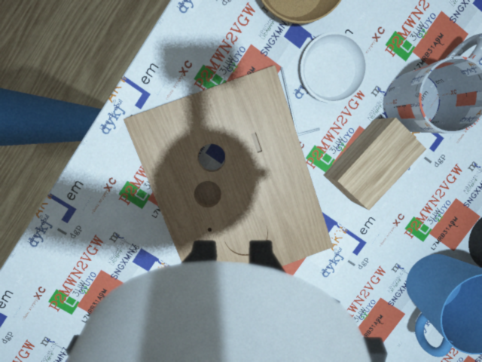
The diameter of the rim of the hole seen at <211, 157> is 3.1 centimetres.
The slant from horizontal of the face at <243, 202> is 0 degrees.
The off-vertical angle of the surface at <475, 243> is 5 degrees.
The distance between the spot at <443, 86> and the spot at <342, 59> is 11.9 centimetres.
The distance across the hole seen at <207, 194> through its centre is 3.0 centimetres.
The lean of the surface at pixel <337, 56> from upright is 90 degrees.
